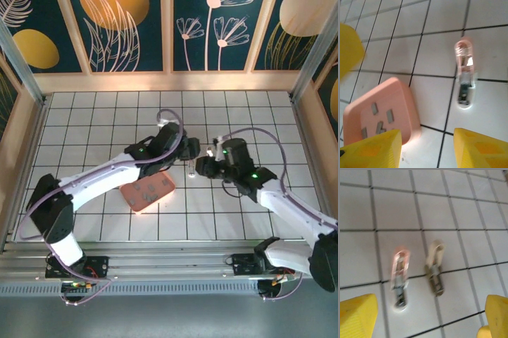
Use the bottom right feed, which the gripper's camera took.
left or right from the fingertips to the stapler at pixel (400, 279) ... left
the stapler at pixel (400, 279) forward offset from the jaw tips along the gripper's axis ... 14 cm
